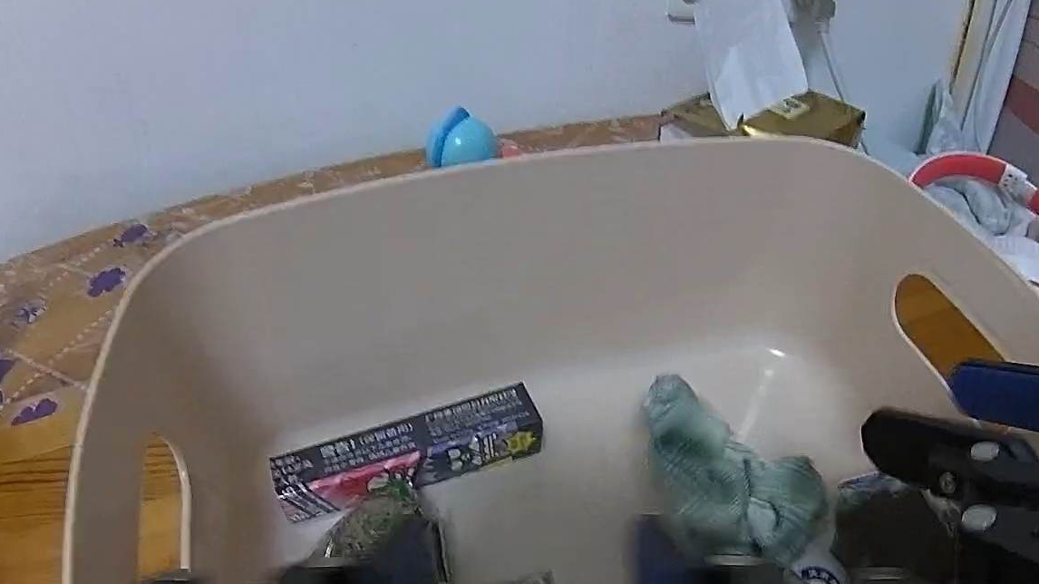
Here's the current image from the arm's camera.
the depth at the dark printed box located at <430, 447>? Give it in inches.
10.4in
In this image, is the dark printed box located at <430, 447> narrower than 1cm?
nope
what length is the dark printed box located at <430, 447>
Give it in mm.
110mm
